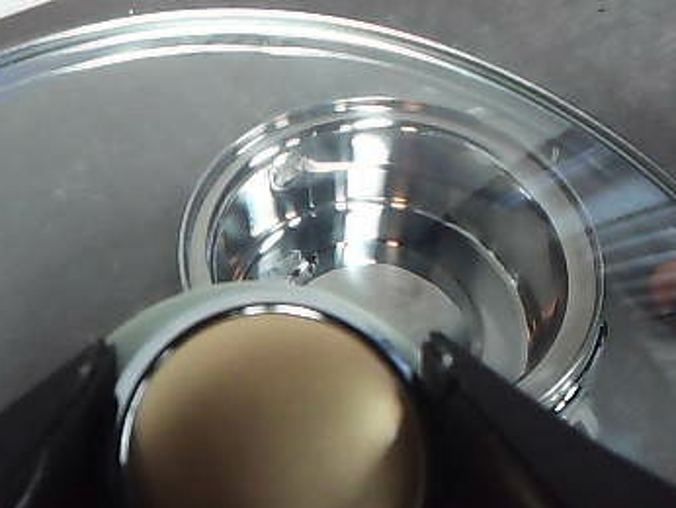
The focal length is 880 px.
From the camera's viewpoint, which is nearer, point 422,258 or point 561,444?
point 561,444

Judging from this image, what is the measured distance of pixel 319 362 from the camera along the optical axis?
0.114 metres

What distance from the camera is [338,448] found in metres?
0.110

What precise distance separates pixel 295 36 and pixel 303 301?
19.5 centimetres

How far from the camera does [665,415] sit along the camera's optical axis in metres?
0.580

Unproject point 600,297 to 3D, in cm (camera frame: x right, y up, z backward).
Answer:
(14.3, -2.3, -50.2)

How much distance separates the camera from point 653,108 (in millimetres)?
763

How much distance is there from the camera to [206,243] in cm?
50.9

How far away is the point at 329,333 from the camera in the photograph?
0.116 meters

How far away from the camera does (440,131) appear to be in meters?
0.549

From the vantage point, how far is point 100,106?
74.5 centimetres

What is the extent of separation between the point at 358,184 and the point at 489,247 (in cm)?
9.3

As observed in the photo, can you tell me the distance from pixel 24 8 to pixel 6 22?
2.2cm

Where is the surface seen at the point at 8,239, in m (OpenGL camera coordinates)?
(-0.252, 0.011, -0.664)

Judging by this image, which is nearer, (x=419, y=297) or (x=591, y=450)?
(x=591, y=450)

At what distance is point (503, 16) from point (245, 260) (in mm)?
416

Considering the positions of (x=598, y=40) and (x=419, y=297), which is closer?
(x=419, y=297)

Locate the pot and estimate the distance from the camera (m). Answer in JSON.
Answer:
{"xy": [395, 229], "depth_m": 0.606}
